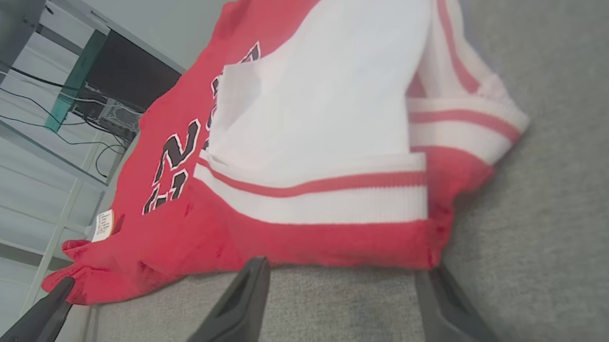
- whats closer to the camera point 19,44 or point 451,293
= point 451,293
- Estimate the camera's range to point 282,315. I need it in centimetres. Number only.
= 13.8
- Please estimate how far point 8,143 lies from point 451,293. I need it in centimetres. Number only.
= 205.8
